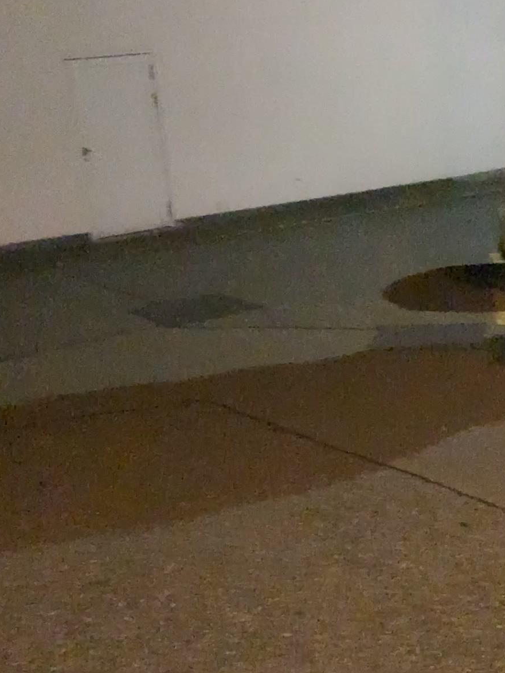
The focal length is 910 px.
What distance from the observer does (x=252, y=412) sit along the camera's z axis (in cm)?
457

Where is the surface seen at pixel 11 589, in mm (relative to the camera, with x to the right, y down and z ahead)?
(-823, 864, 3107)

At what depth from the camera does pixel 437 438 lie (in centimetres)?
399

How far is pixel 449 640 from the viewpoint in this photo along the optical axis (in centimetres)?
254

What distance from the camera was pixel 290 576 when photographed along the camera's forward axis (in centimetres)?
299

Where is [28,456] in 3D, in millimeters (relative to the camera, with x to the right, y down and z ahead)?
(-1051, 563, 4297)

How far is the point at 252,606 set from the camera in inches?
112

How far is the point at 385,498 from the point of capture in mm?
3471

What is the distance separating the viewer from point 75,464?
4148 mm

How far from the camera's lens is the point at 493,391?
4493mm

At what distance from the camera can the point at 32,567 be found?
324cm

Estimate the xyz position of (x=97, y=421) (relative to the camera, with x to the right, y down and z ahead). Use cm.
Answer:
(-79, 44, 469)
